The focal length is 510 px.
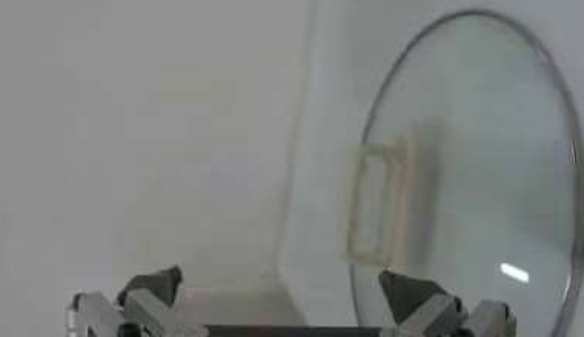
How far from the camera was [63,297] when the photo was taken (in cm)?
73.8

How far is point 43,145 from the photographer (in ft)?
2.29

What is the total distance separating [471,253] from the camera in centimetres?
35.3

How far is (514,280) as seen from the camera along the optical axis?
1.026 feet

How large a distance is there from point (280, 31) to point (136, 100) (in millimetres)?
233

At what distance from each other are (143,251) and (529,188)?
58.4 centimetres

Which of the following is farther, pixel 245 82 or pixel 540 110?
pixel 245 82

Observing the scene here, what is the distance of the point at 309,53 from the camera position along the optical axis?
742 mm

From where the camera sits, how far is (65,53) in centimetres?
68.6

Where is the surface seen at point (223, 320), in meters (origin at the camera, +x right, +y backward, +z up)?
(-0.108, -0.790, -0.237)

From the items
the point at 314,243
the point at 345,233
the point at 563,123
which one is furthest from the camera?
the point at 314,243

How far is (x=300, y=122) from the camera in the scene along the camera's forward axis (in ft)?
2.47

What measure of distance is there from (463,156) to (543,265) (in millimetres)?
101

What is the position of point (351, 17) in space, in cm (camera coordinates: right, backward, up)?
(6.8, -59.0, 17.6)

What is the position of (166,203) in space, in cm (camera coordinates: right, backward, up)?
(-18.7, -74.6, -5.2)

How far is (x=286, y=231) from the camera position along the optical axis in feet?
2.54

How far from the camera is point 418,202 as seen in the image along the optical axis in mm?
422

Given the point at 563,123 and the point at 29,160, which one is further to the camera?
the point at 29,160

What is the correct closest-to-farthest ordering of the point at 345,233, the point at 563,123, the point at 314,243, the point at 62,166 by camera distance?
the point at 563,123 < the point at 345,233 < the point at 314,243 < the point at 62,166

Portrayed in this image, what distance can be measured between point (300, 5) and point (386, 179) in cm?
36.6

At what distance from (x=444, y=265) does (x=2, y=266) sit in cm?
63.5

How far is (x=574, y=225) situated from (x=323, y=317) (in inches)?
14.84

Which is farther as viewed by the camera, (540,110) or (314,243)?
(314,243)
